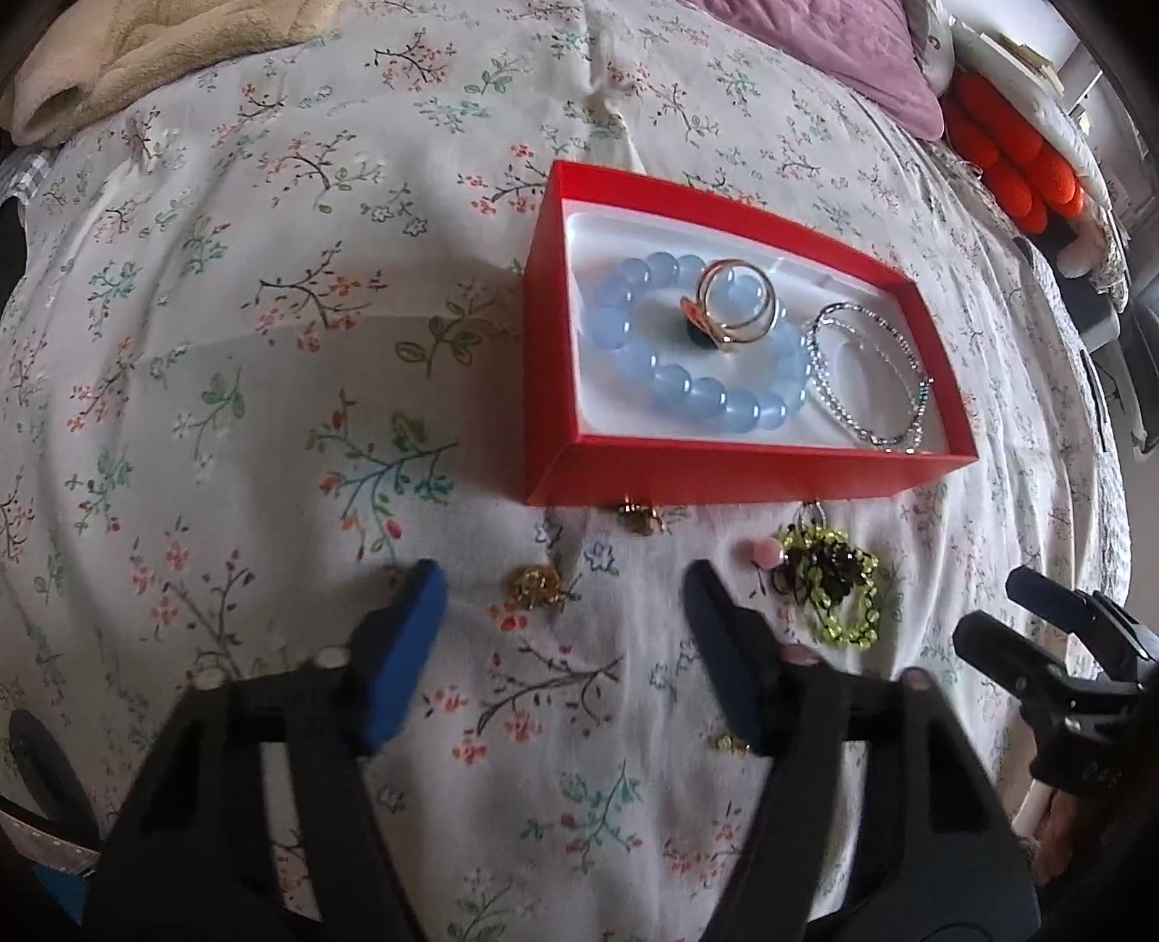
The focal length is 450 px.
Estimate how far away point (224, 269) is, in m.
0.133
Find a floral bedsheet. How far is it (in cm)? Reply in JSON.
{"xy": [259, 328], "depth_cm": 12.7}
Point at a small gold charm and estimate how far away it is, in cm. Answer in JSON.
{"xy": [537, 587], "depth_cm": 12.8}
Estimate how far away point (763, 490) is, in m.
0.136
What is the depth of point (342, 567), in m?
0.113
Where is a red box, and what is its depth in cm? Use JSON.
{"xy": [573, 466], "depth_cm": 10.0}
